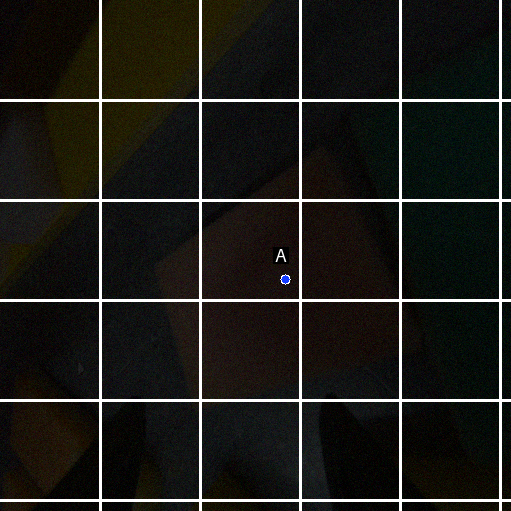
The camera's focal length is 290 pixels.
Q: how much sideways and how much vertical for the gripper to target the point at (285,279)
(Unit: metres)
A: right 0.024 m; up 0.028 m
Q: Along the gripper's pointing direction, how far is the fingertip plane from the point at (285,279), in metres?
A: approximately 0.031 m
